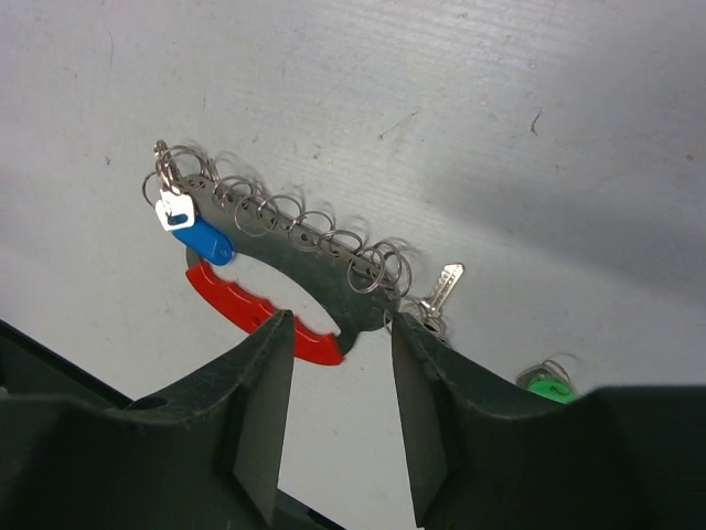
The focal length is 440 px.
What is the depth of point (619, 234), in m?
0.174
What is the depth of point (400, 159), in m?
0.200
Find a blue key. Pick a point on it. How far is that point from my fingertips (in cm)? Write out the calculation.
Where the fingertips would meet: pixel (342, 318), depth ≈ 14.9 cm
Blue key: pixel (202, 237), depth ≈ 26.4 cm
Ahead = object depth − fingertip depth = 26.4 − 14.9 = 11.5 cm
Right of the fingertips ≈ -8.7 cm
Down from the fingertips ≈ -3.4 cm
Distance = √(ahead² + right² + down²) = √(11.5² + (-8.7)² + (-3.4)²) = 14.8 cm
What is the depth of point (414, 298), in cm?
22.6
